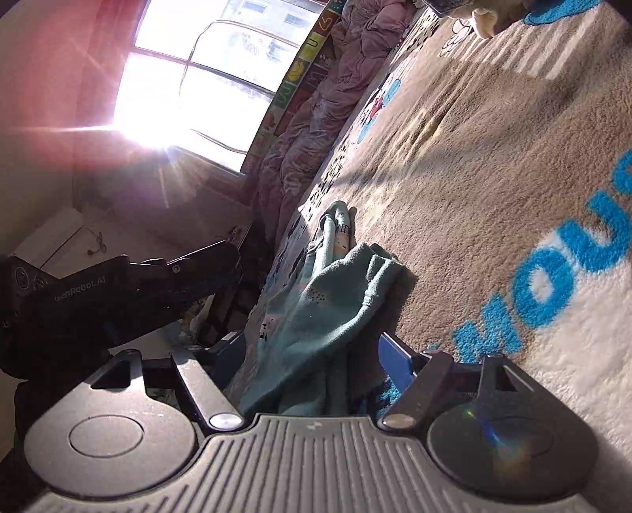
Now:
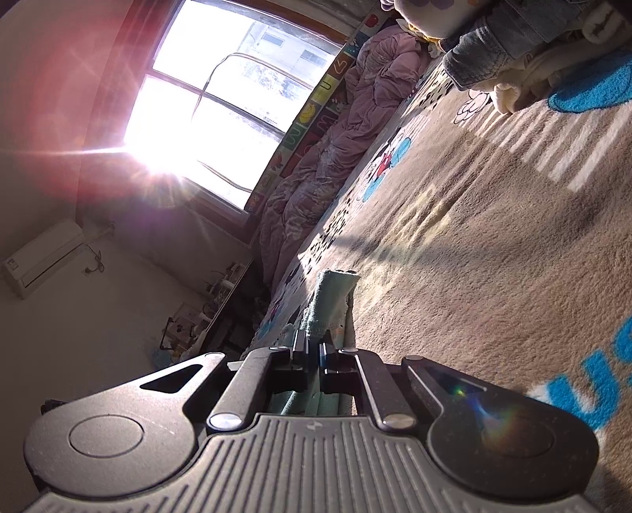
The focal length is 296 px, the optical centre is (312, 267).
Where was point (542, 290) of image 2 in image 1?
[534, 157]
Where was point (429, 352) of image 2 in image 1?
[434, 241]
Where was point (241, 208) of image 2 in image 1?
[237, 171]
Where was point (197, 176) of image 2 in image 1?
[191, 145]
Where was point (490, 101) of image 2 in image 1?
[472, 31]
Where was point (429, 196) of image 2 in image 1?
[421, 118]
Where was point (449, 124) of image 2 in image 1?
[435, 58]
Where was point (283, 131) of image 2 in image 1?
[273, 91]
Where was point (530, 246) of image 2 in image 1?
[517, 128]
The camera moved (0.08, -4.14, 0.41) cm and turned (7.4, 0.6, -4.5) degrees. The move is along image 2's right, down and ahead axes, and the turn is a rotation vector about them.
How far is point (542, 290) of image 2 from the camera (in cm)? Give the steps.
Same point in image 1: (534, 157)
Lens distortion: too large to triangulate
Depth: about 10.8 cm
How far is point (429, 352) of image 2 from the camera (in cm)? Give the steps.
Same point in image 1: (434, 241)
Lens distortion: too large to triangulate
Depth: about 16.9 cm
